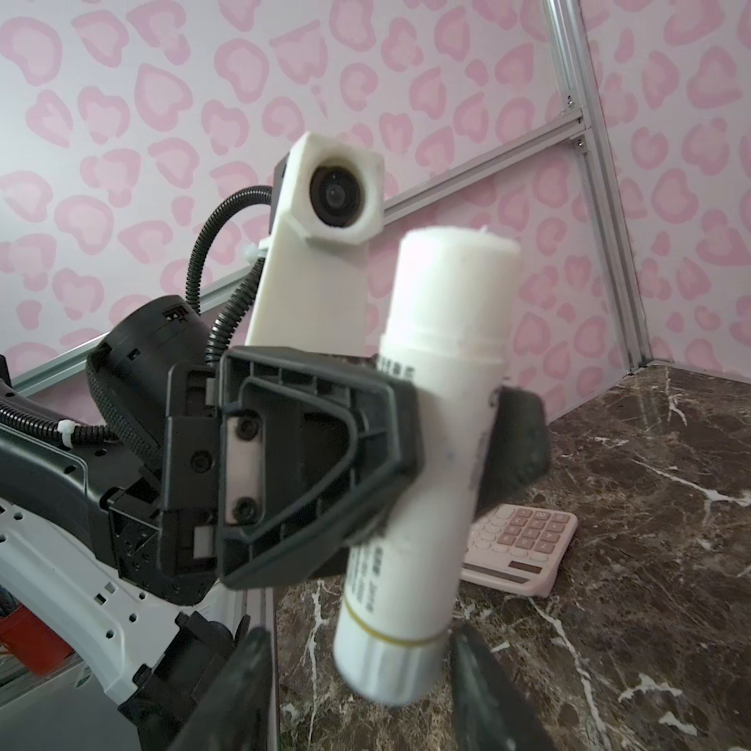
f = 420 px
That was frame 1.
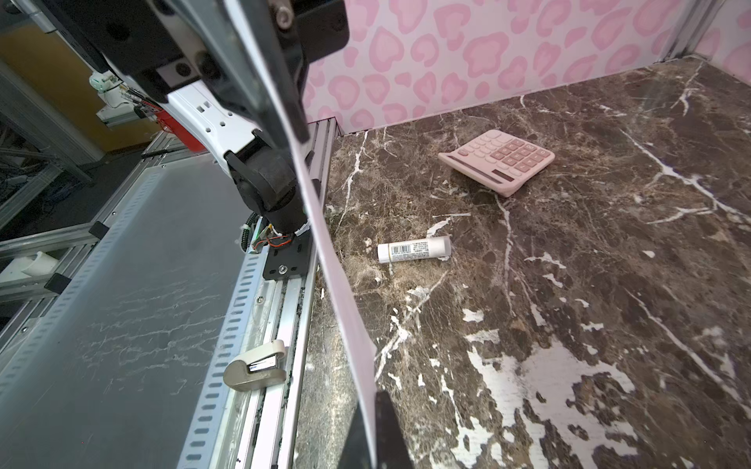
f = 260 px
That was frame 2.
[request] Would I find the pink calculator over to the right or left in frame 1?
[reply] right
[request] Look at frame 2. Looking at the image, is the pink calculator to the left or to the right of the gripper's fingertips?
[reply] right
